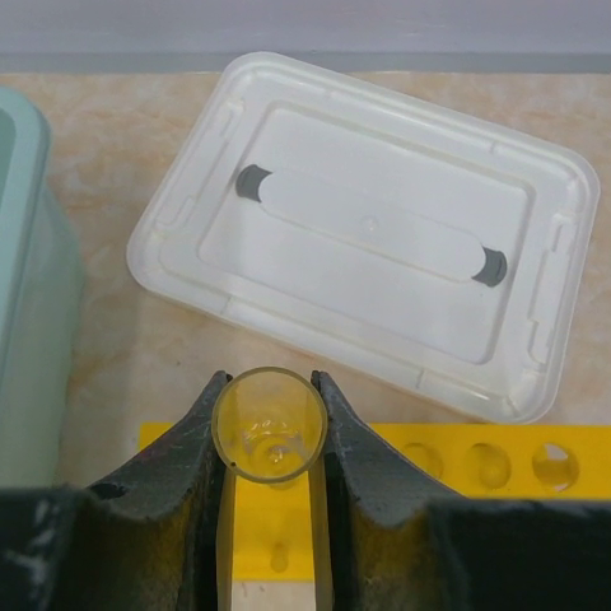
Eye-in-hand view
Which side of the white lid would you tap to send it away from the middle of the picture, right or left?
Left.
If the white lid were slid sideways to the farther side edge of the photo, which edge would it reach, right or left?
Left.
